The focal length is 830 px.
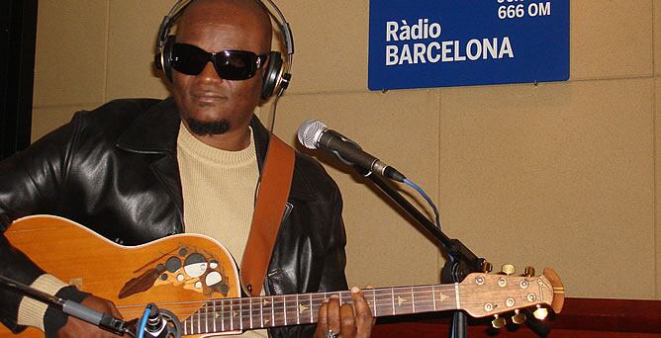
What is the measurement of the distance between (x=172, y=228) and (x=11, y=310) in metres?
0.61

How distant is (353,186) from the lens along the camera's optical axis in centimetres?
381

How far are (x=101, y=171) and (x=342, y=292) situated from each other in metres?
0.97

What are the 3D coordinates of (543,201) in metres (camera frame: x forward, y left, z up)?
(3.43, -0.88, -0.13)

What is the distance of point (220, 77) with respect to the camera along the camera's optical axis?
9.67 feet

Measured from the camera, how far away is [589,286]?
333cm

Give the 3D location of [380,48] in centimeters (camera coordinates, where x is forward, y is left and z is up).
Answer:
(375, -23, 55)

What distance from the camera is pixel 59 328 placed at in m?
2.25

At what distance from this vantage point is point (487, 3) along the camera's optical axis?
141 inches

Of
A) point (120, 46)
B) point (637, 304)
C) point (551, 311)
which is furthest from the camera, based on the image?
point (120, 46)

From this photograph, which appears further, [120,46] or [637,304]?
[120,46]

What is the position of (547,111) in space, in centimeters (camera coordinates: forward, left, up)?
(346, -91, 24)

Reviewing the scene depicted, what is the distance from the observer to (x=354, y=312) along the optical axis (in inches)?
97.0

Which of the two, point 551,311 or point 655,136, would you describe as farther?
point 655,136

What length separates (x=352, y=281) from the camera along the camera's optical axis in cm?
376

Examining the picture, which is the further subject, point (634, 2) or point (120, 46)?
point (120, 46)

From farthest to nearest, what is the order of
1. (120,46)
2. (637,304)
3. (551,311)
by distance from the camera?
1. (120,46)
2. (637,304)
3. (551,311)

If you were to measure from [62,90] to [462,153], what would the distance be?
7.17 ft

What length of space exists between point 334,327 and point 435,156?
137 cm

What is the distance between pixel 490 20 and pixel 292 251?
4.47 ft

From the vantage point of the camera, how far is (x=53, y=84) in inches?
174

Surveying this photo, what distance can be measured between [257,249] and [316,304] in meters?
0.39

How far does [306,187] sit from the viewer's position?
3.10 metres
